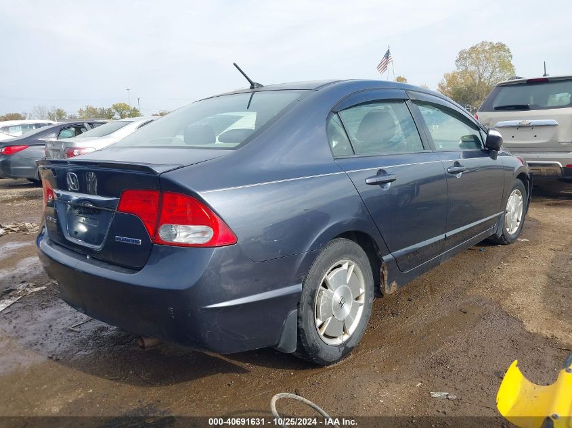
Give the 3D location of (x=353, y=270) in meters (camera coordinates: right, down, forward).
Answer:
(0.39, 0.33, 2.66)

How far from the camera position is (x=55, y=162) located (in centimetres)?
248

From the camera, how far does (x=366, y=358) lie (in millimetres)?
2701

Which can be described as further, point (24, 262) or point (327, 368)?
point (24, 262)

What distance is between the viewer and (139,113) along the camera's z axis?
6397cm

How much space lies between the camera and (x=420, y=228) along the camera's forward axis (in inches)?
123

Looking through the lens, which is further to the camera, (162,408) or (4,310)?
(4,310)

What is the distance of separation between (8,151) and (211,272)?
9.61 metres

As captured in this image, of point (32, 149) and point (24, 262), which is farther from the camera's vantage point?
point (32, 149)

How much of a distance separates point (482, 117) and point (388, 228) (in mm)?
5218

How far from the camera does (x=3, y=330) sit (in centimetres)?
319

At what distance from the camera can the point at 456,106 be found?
4.02 meters

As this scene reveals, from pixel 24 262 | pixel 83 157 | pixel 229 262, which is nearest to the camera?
pixel 229 262

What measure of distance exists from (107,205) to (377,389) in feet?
5.45

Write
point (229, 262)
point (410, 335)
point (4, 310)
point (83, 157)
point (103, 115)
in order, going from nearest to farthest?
point (229, 262)
point (83, 157)
point (410, 335)
point (4, 310)
point (103, 115)

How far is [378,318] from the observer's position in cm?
324

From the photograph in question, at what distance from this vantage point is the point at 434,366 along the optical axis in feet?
8.49

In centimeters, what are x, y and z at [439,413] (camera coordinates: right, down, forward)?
(74, 96, 218)

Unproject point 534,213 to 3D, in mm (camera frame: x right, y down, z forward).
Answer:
(3476, -9, 6336)

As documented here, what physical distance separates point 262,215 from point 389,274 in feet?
3.95

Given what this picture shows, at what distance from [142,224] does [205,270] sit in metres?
0.38

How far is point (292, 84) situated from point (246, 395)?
2.02 m

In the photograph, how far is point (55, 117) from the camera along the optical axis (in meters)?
60.9
